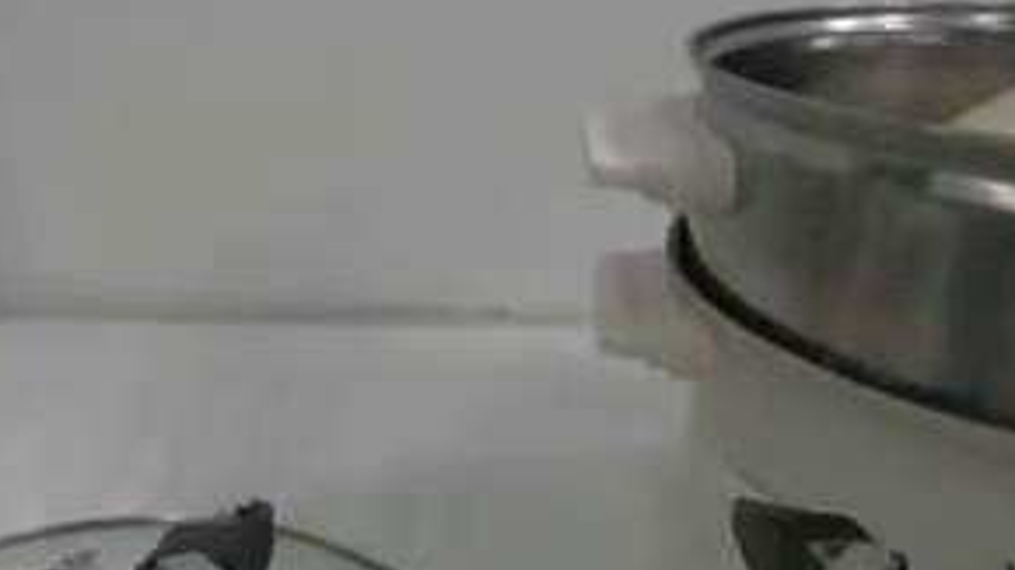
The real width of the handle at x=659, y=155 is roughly 1.8 inches.
